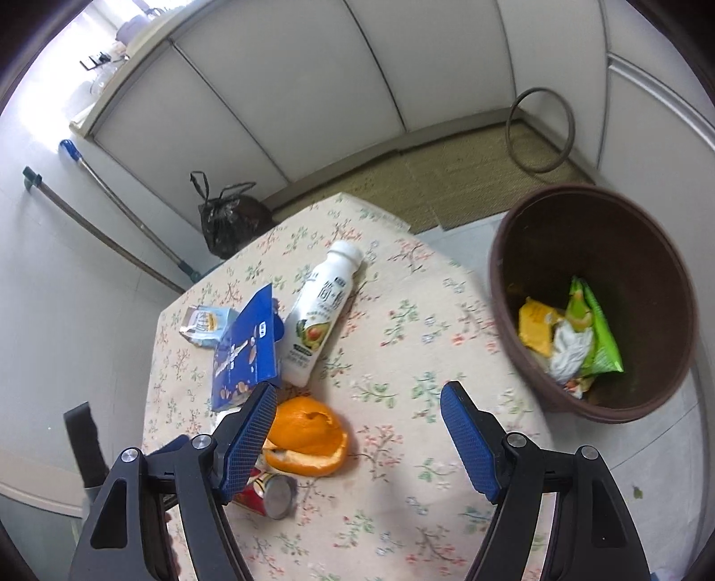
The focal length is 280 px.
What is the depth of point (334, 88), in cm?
54.4
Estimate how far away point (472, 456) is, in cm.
7.8
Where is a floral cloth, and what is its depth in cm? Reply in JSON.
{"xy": [403, 513], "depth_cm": 19.8}
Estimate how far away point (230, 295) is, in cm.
40.5
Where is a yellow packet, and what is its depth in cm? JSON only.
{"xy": [537, 317], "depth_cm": 35.4}
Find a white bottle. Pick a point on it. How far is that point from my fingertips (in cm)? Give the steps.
Where the fingertips would meet: at (361, 390), depth ≈ 12.9 cm
White bottle: at (324, 295), depth ≈ 27.6 cm
Ahead = object depth − fingertip depth = 27.6 − 12.9 = 14.7 cm
Right of the fingertips ≈ -3.7 cm
Down from the fingertips ≈ -5.5 cm
Total distance = √(ahead² + right² + down²) = √(14.7² + (-3.7)² + (-5.5)²) = 16.1 cm
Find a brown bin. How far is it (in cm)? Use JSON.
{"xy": [564, 230], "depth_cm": 27.3}
